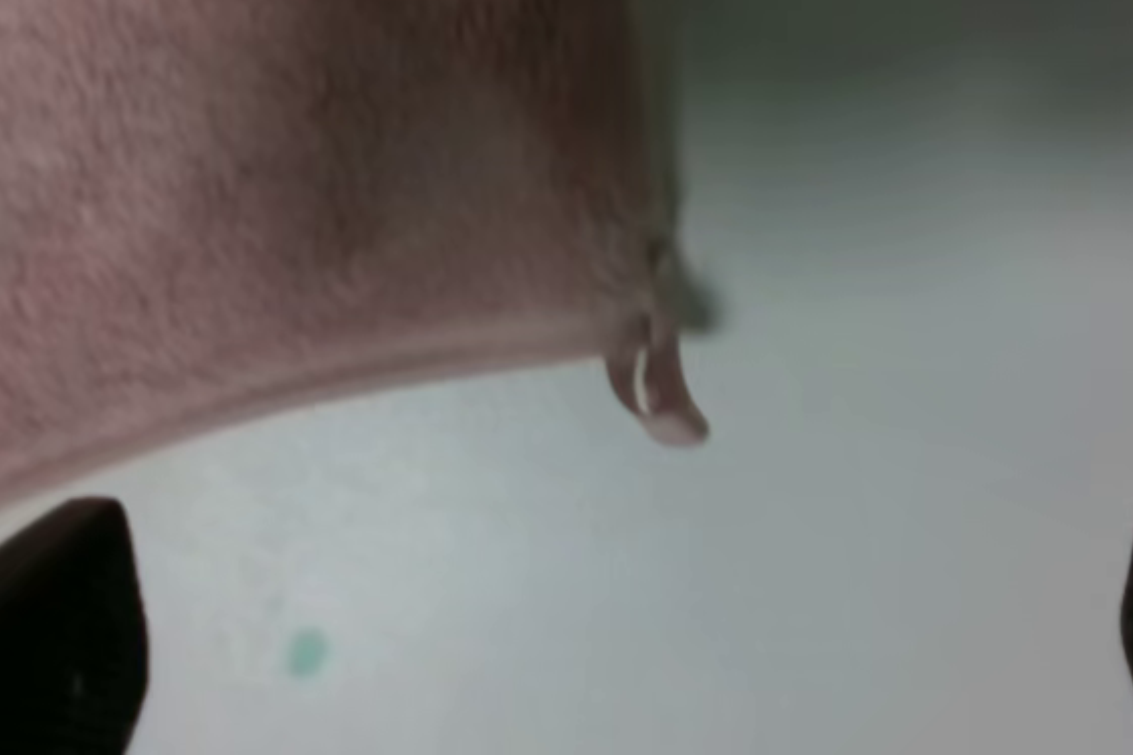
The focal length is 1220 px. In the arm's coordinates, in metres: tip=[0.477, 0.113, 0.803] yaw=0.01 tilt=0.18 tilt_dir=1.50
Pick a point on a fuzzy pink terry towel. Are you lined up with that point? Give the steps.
Fuzzy pink terry towel: pixel (287, 120)
Spot straight below the gripper: (596, 378)
Gap right in the image ≈ -0.044 m
Gap up in the image ≈ 0.040 m
Image right, in the arm's axes = (cos(yaw), sin(yaw)) = (cos(0.01), sin(0.01)) = (1.000, 0.010)
Image up, in the arm's axes = (-sin(yaw), cos(yaw)) = (-0.010, 1.000)
Move = gap right * image right + gap up * image up = -0.044 * (1.000, 0.010) + 0.040 * (-0.010, 1.000) = (-0.044, 0.040) m
Target = tip + move = (0.477, 0.113) + (-0.044, 0.040) = (0.433, 0.153) m
Distance to move = sqrt((-0.044)^2 + 0.040^2) = 0.059 m
Lined up (within 0.02 m)? 0.059 >= 0.02, so no
